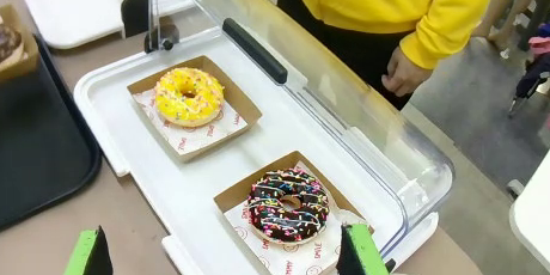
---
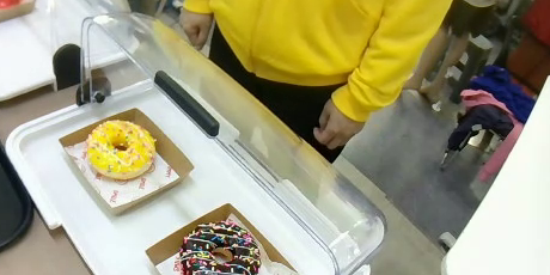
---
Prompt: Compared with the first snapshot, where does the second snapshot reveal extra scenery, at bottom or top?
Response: top

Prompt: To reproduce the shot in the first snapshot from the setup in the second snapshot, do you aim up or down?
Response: down

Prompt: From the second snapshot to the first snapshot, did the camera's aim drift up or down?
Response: down

